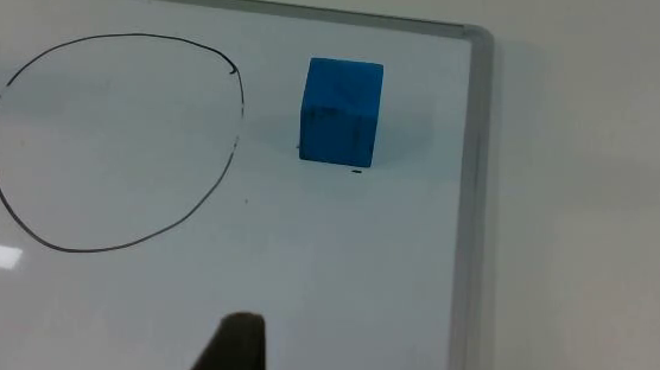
Q1. Would sliding the drawn circle leftward in the image start closing the horizontal gap to the blue cube located at x=341, y=95?
A1. No.

Q2. If the drawn circle were tagged 'large' and the blue cube located at x=341, y=95 tagged 'small', would the tags be wrong?
A2. No.

Q3. If this photo were rotated a quarter turn clockwise, would the blue cube located at x=341, y=95 end up above or below the drawn circle?
A3. Below.

Q4. Would it be wrong to call the blue cube located at x=341, y=95 the smaller one compared with the drawn circle?
A4. No.

